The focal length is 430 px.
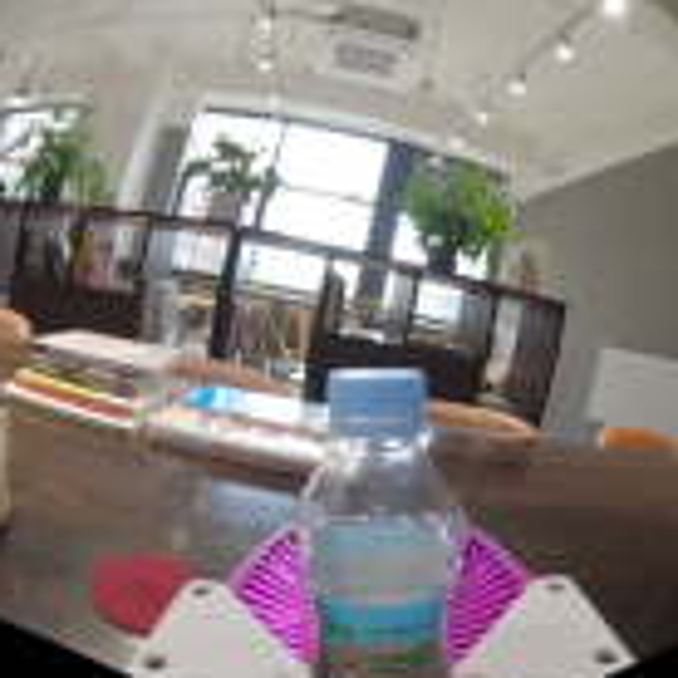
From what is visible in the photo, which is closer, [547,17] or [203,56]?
[547,17]

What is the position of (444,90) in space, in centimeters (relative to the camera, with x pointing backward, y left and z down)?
(-515.4, -141.2, -348.3)

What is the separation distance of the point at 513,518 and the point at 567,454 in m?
0.447

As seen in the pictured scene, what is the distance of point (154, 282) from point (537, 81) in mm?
4734

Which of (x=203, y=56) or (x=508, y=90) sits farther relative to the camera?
(x=203, y=56)

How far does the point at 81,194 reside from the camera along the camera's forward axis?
1811mm

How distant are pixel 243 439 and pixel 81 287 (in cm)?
151.6

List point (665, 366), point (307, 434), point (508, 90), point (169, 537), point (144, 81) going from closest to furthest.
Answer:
point (169, 537) → point (307, 434) → point (665, 366) → point (508, 90) → point (144, 81)

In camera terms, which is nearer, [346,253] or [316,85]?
[346,253]

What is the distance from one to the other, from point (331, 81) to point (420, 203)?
4.880 metres

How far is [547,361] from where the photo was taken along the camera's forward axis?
1925 mm

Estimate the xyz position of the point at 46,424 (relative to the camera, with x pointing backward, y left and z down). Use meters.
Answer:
(-0.451, 0.382, 0.108)

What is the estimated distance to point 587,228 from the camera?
427.8 centimetres

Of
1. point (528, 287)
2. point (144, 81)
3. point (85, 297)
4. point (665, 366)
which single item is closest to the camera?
point (85, 297)

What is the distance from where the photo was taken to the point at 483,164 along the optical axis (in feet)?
20.583

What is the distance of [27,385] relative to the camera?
50.3cm

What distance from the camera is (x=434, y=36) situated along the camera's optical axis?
3.894 meters

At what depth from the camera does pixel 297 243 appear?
5.689 ft

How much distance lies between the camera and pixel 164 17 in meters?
3.966

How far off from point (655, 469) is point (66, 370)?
1.191m

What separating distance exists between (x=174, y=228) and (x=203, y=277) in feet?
13.314

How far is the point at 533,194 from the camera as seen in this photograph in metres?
5.677

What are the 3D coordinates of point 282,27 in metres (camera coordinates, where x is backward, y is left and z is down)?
(-4.151, 0.761, -3.779)
